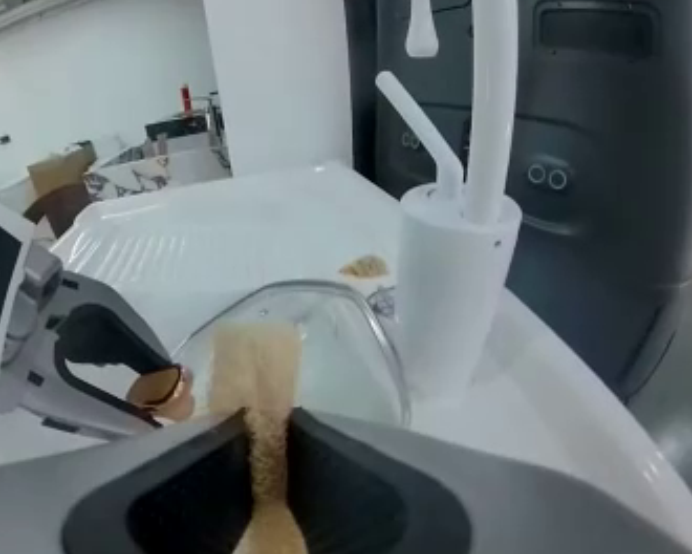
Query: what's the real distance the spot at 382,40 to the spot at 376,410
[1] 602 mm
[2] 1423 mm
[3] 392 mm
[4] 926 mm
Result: [1]
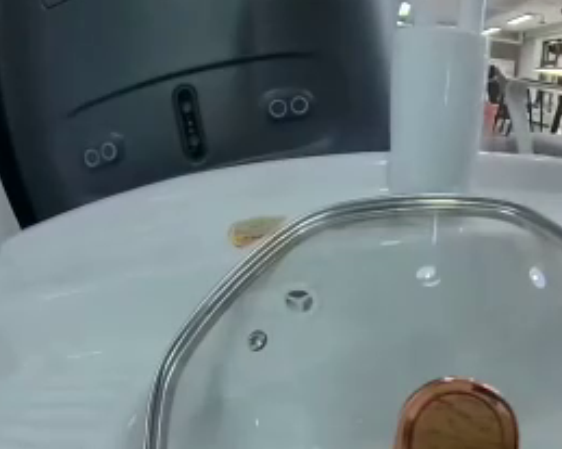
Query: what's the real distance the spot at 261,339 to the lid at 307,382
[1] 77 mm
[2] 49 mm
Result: [2]
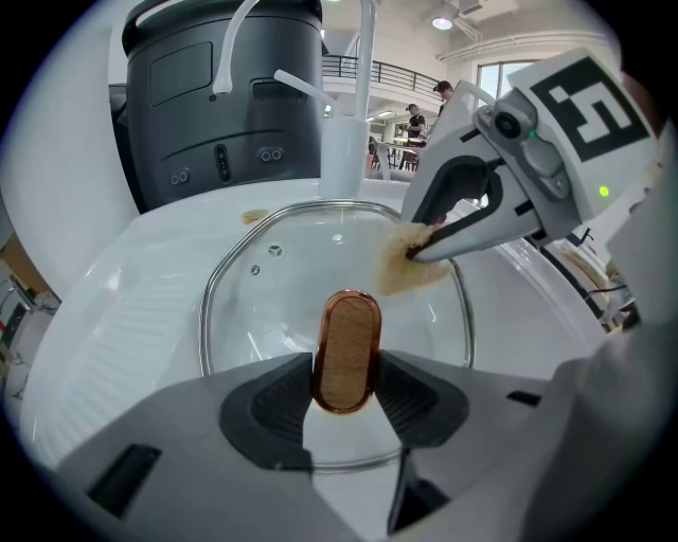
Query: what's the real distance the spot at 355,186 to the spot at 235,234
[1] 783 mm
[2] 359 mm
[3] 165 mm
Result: [3]
